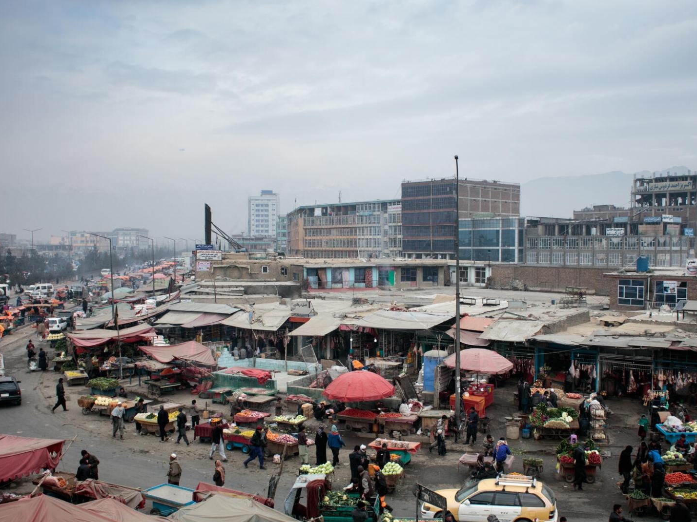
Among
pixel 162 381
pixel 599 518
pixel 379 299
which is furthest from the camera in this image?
pixel 379 299

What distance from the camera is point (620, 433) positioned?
19.7 metres

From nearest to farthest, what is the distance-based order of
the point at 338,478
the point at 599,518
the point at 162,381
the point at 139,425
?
the point at 599,518
the point at 338,478
the point at 139,425
the point at 162,381

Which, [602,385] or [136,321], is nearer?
[602,385]

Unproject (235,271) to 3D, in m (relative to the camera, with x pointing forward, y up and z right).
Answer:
(56.76, -0.98, -9.80)

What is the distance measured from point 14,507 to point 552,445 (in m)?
14.3

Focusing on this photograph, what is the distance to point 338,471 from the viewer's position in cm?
1699

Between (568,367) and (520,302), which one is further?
(520,302)

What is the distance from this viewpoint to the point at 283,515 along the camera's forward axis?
10.7m

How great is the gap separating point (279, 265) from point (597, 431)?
41000mm

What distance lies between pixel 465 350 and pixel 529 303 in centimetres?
1615

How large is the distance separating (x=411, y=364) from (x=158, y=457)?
12.8 m

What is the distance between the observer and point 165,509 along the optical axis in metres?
13.0

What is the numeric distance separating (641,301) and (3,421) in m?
33.6

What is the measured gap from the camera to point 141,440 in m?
20.4

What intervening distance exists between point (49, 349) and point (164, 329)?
7343 millimetres

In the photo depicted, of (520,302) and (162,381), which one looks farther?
(520,302)

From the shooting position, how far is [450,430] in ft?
65.2

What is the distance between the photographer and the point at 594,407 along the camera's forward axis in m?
19.3

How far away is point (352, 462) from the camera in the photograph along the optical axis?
594 inches

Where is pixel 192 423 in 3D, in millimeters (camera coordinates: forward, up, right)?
(21338, -5363, -5132)

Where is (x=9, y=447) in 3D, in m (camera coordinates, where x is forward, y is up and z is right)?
(14.06, -4.00, -7.25)

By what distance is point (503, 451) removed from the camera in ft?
50.6
